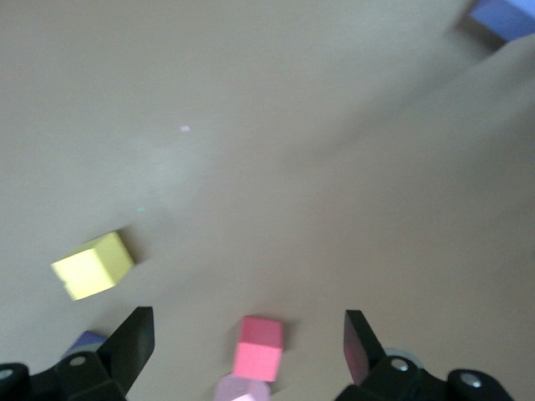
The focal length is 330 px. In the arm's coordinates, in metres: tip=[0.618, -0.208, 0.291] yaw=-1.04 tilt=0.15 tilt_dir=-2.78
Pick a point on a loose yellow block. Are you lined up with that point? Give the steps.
Loose yellow block: at (94, 266)
Where the gripper would land: (267, 199)
Gap right in the picture ≈ -0.225 m
Gap up in the picture ≈ -0.072 m
Picture right, in the arm's axes = (cos(yaw), sin(yaw)) = (cos(-1.04), sin(-1.04)) = (0.506, -0.862)
Picture up, in the arm's axes = (-sin(yaw), cos(yaw)) = (0.862, 0.506)
Move = gap right × picture right + gap up × picture up = -0.225 × (0.506, -0.862) + (-0.072) × (0.862, 0.506) = (-0.176, 0.158) m
Goal = tip + move = (0.618, -0.208) + (-0.176, 0.158) = (0.442, -0.050) m
Length of the move = √((-0.176)² + 0.158²) = 0.237 m
Lined up (within 0.02 m)? 0.237 ≥ 0.02, so no
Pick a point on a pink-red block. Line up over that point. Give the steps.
Pink-red block: at (257, 349)
Where the gripper would land: (267, 199)
Gap right in the picture ≈ -0.017 m
Gap up in the picture ≈ -0.203 m
Picture right, in the arm's axes = (cos(yaw), sin(yaw)) = (cos(-1.04), sin(-1.04)) = (0.506, -0.862)
Picture up, in the arm's axes = (-sin(yaw), cos(yaw)) = (0.862, 0.506)
Move = gap right × picture right + gap up × picture up = -0.017 × (0.506, -0.862) + (-0.203) × (0.862, 0.506) = (-0.184, -0.088) m
Goal = tip + move = (0.618, -0.208) + (-0.184, -0.088) = (0.434, -0.296) m
Length of the move = √((-0.184)² + (-0.088)²) = 0.204 m
Lined up already (within 0.02 m)? 0.204 ≥ 0.02, so no
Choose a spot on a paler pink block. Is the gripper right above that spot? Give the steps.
Paler pink block: at (243, 389)
Where the gripper would land: (267, 199)
Gap right in the picture ≈ -0.043 m
Gap up in the picture ≈ -0.287 m
Picture right, in the arm's axes = (cos(yaw), sin(yaw)) = (cos(-1.04), sin(-1.04)) = (0.506, -0.862)
Picture up, in the arm's axes = (-sin(yaw), cos(yaw)) = (0.862, 0.506)
Move = gap right × picture right + gap up × picture up = -0.043 × (0.506, -0.862) + (-0.287) × (0.862, 0.506) = (-0.269, -0.108) m
Goal = tip + move = (0.618, -0.208) + (-0.269, -0.108) = (0.349, -0.316) m
Length of the move = √((-0.269)² + (-0.108)²) = 0.290 m
Lined up (within 0.02 m)? 0.290 ≥ 0.02, so no
